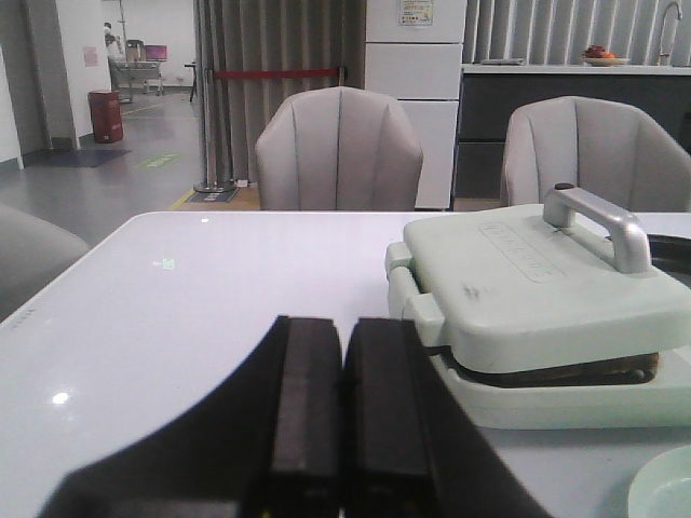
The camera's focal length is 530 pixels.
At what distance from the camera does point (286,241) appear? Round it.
Estimated at 0.80m.

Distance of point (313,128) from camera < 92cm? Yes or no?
No

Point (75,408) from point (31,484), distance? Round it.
Roughly 0.08m.

